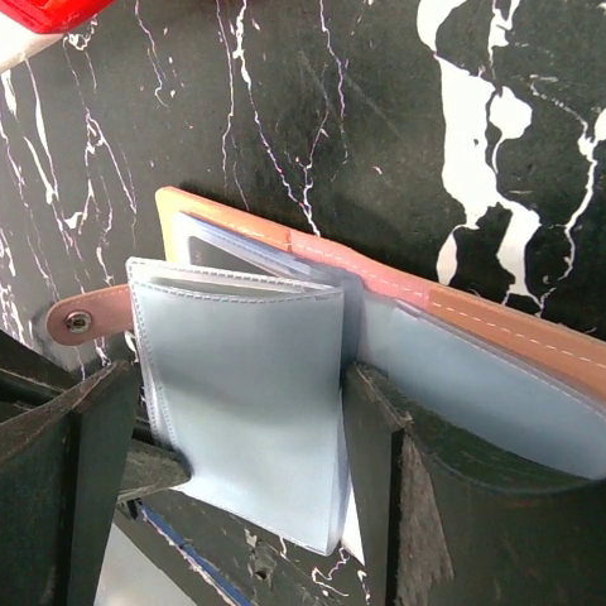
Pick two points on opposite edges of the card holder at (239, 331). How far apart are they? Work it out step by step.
Physical span ≈ 5.5 cm
Opposite edges: (149, 408), (340, 402)
Span in the image = sqrt((340 - 149)^2 + (408 - 402)^2) = 191 px
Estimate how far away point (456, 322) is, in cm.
11.5
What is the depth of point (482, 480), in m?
0.07
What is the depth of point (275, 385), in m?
0.14
